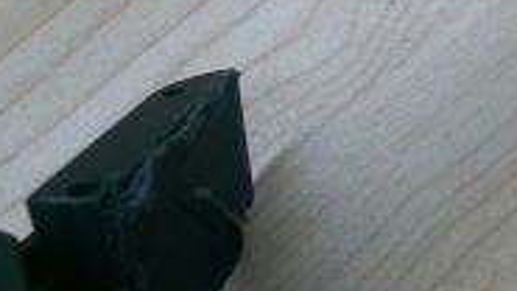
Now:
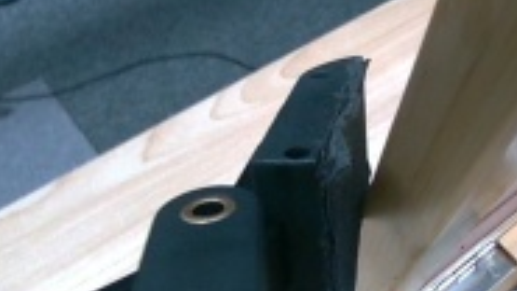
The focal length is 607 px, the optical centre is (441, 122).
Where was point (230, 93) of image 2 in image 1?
out of view
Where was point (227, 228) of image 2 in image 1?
on the gripper
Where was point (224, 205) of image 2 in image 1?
on the gripper
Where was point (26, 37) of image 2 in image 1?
out of view
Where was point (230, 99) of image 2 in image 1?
out of view
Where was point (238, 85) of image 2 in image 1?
out of view
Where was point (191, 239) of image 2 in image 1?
on the gripper
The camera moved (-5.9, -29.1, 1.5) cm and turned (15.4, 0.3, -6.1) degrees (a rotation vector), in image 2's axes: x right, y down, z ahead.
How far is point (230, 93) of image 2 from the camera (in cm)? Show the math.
Same point in image 1: out of view, so can't triangulate
Depth by eye: about 35.0 cm
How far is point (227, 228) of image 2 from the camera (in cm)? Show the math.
Same point in image 1: it moves with the camera, so can't triangulate
Depth by eye: about 6.8 cm
